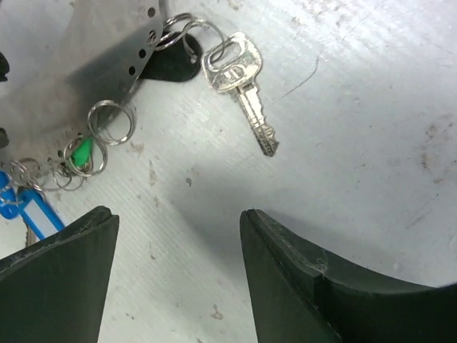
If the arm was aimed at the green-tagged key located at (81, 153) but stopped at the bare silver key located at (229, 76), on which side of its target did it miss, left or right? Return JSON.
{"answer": "right"}
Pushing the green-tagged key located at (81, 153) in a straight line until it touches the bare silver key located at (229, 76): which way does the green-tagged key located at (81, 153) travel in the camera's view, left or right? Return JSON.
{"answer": "right"}
